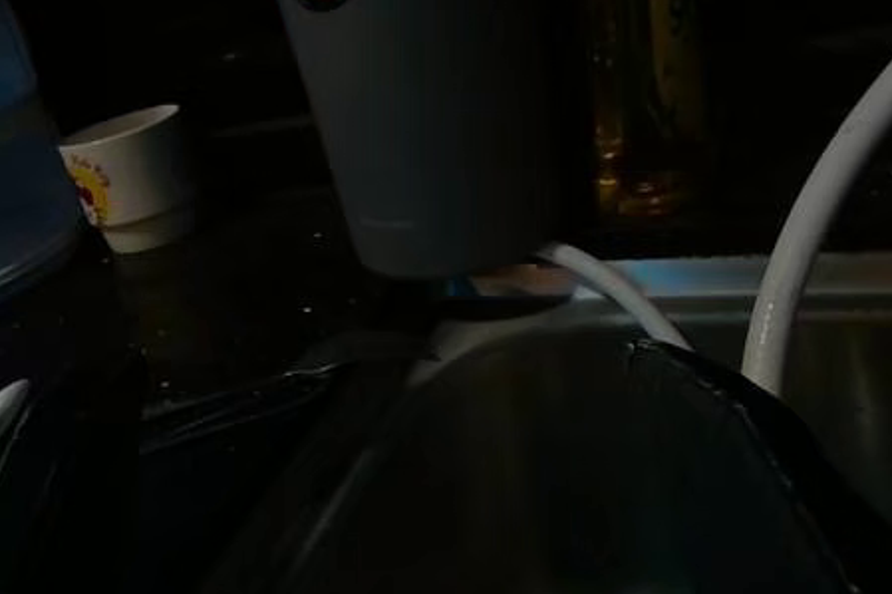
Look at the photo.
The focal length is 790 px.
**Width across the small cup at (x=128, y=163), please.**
about 2.8 inches

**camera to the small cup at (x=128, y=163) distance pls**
about 19.8 inches

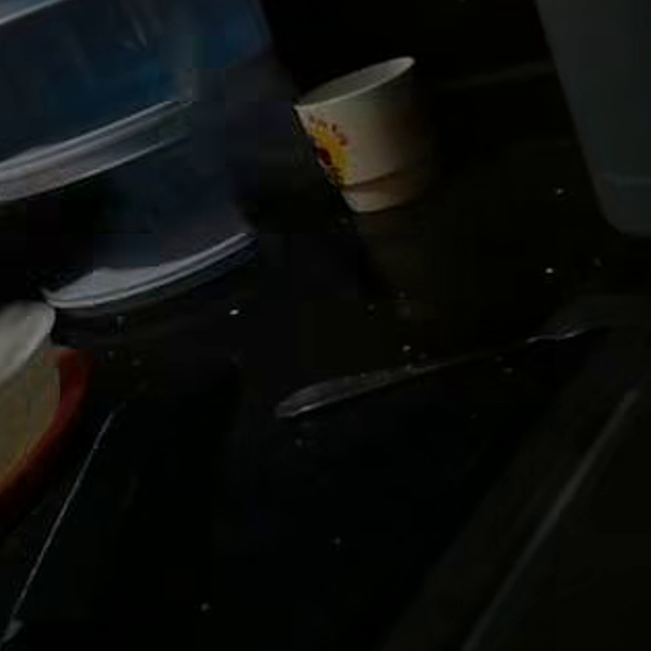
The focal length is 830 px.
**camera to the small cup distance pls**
about 20.3 inches

